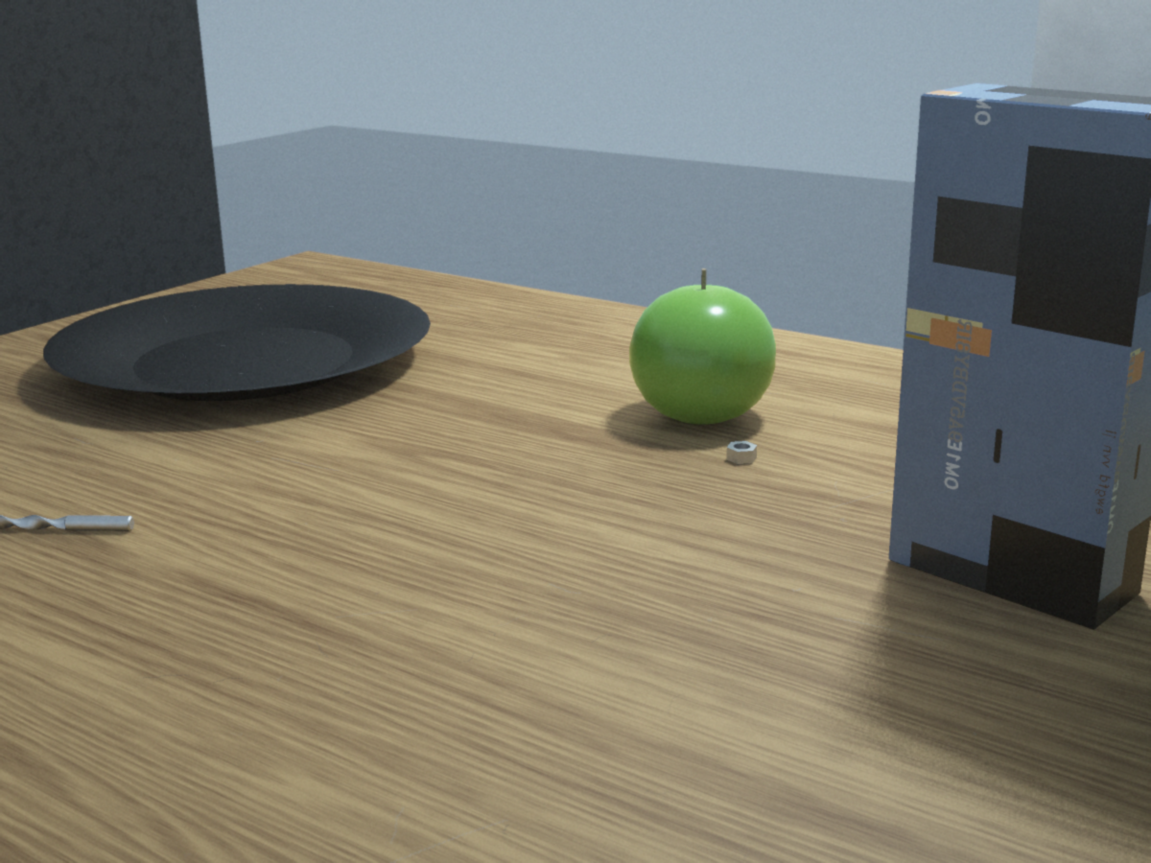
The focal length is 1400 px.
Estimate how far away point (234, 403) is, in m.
0.762
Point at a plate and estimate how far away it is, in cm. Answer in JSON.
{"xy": [237, 340], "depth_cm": 85.9}
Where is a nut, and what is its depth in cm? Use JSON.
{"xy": [741, 453], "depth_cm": 66.5}
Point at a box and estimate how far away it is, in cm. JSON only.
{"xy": [1028, 349], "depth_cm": 49.9}
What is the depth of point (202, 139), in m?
1.138
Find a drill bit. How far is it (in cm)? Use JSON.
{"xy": [72, 523], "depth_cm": 60.4}
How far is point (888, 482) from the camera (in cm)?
64.4
